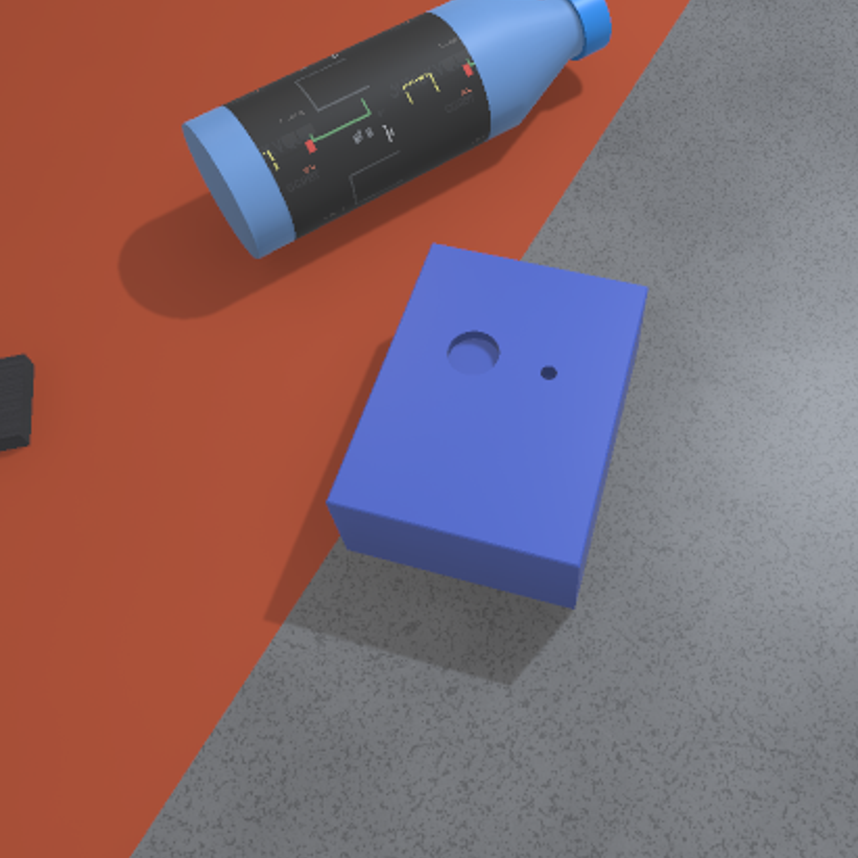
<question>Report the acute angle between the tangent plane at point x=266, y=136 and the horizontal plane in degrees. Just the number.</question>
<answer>23</answer>
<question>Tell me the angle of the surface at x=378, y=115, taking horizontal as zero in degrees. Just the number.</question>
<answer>45</answer>
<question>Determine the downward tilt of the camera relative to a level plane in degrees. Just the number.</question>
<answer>61</answer>
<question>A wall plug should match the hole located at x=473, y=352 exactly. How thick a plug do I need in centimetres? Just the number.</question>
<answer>1.6</answer>
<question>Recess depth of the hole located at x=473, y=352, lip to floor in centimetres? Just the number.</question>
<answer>0.4</answer>
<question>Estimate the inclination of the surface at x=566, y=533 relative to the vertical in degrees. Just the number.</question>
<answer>90</answer>
